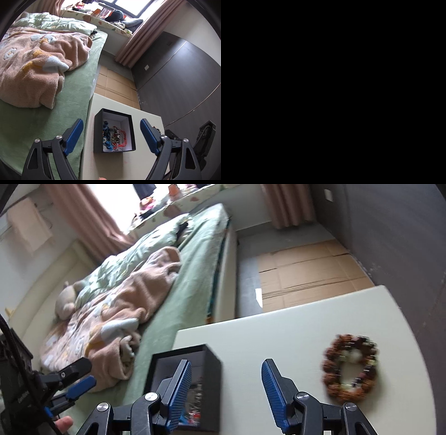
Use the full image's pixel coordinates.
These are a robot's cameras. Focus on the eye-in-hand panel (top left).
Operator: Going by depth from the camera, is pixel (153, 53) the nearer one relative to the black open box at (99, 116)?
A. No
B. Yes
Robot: A. No
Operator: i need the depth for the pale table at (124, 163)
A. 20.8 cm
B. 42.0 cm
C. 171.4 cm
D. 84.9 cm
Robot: A. 20.8 cm
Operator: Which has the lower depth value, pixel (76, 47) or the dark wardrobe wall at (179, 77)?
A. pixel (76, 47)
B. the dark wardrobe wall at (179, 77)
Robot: A. pixel (76, 47)
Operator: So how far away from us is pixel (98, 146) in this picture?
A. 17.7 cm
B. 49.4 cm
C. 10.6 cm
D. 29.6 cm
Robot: A. 17.7 cm
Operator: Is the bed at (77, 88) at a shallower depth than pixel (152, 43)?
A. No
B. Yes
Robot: B. Yes
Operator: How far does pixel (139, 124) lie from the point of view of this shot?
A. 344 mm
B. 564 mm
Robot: A. 344 mm
